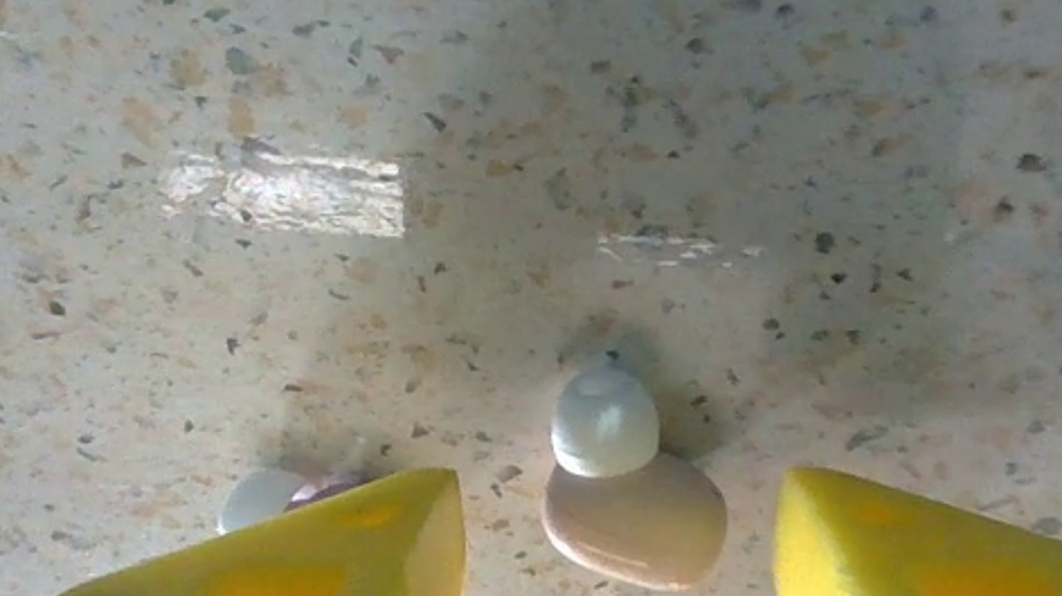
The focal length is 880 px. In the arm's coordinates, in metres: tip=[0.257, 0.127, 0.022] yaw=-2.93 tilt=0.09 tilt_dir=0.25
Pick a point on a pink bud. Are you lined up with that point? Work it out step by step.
Pink bud: at (640, 522)
Spot straight below the gripper: (617, 513)
Gap right in the picture ≈ 0.003 m
Gap up in the picture ≈ 0.003 m
Picture right, in the arm's axes = (cos(yaw), sin(yaw)) = (cos(-2.93), sin(-2.93)) = (-0.978, -0.210)
Picture up, in the arm's axes = (-sin(yaw), cos(yaw)) = (0.210, -0.978)
Move = gap right × picture right + gap up × picture up = 0.003 × (-0.978, -0.210) + 0.003 × (0.210, -0.978) = (-0.002, -0.004) m
New position = tip + move = (0.257, 0.127) + (-0.002, -0.004) = (0.255, 0.123) m
Distance to move = √((-0.002)² + (-0.004)²) = 0.004 m
Lined up (within 0.02 m)? 0.004 < 0.02, so yes
